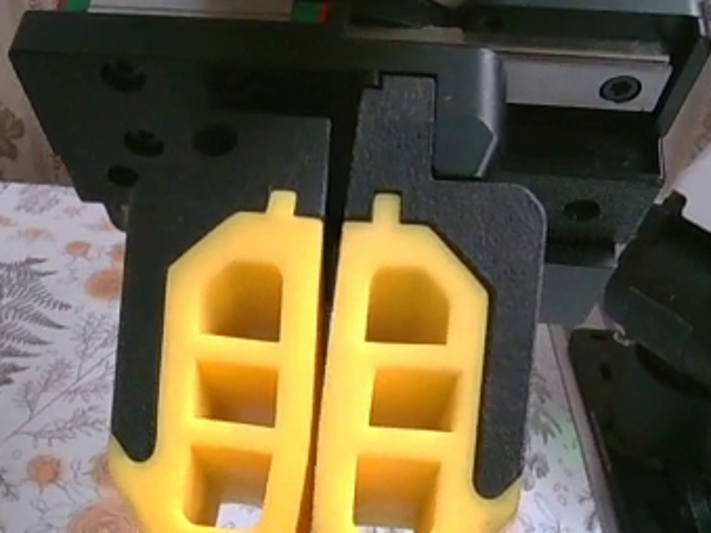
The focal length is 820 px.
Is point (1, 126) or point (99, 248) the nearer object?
point (99, 248)

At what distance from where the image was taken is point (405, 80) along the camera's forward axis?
0.371 feet

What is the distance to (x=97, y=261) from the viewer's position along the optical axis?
1.958 ft

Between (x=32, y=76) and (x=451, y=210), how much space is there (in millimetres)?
64

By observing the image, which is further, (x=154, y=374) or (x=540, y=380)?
(x=540, y=380)

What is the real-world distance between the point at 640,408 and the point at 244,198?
38.6 centimetres

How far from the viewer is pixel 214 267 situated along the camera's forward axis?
10.6cm

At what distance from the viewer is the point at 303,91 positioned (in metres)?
0.117

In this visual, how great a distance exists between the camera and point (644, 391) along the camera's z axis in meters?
0.441

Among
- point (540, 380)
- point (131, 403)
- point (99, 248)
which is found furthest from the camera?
point (99, 248)

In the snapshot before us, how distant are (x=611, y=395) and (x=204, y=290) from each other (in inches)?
17.59

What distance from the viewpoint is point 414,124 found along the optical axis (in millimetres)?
111

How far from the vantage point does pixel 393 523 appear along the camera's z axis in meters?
0.114

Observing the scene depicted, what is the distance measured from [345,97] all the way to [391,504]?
0.057m

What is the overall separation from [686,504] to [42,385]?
14.50 inches

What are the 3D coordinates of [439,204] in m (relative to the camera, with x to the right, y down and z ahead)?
(0.011, -0.008, 0.108)

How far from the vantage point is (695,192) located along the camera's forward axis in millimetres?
396

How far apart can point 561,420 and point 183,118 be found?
42.0 centimetres

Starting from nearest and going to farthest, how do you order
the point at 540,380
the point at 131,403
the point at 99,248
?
the point at 131,403
the point at 540,380
the point at 99,248

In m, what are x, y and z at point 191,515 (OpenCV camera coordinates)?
(-0.021, 0.032, 0.102)

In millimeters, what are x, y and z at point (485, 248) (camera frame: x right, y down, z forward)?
(16, -2, 107)

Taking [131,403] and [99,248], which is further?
[99,248]

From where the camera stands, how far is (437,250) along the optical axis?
0.106 m
